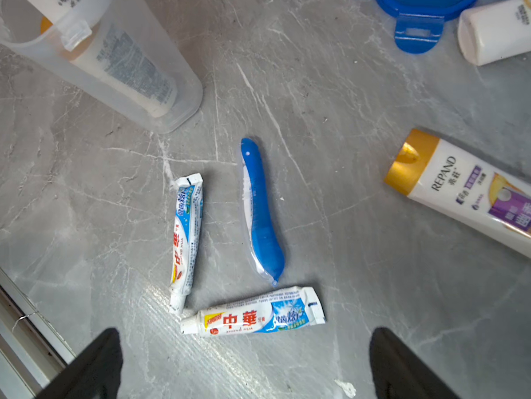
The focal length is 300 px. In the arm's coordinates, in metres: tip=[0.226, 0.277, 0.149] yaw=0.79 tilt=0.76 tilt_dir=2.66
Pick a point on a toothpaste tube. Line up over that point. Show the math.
Toothpaste tube: pixel (288, 308)
Going straight down, the gripper lands at: (294, 296)
Offset right in the picture ≈ -0.004 m
Offset up in the picture ≈ -0.007 m
Picture right, in the arm's axes = (cos(yaw), sin(yaw)) = (cos(0.79), sin(0.79)) = (0.704, 0.710)
Picture up, in the arm's axes = (-sin(yaw), cos(yaw)) = (-0.710, 0.704)
Move = offset right · picture right + offset up · picture up = -0.004 · (0.704, 0.710) + (-0.007) · (-0.710, 0.704) = (0.002, -0.008) m
Goal = tip + move = (0.226, 0.277) + (0.002, -0.008) = (0.228, 0.269) m
Length of the move = √(0.002² + (-0.008)²) = 0.008 m
Already lined up (within 0.02 m)? 0.008 < 0.02, so yes
